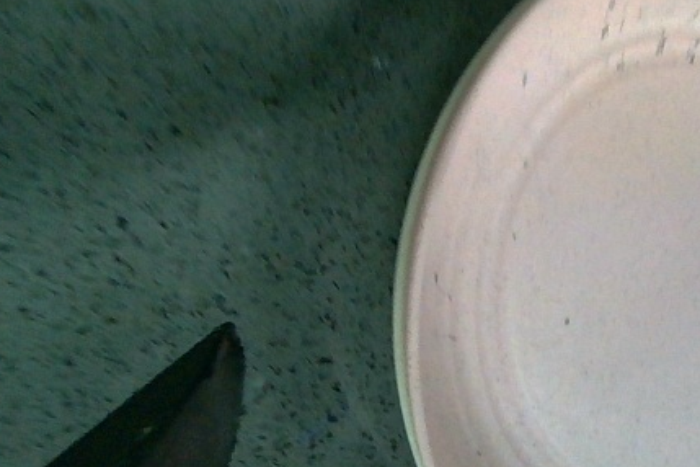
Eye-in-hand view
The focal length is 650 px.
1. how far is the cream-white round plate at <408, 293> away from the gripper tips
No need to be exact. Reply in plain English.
That's about 6 centimetres.
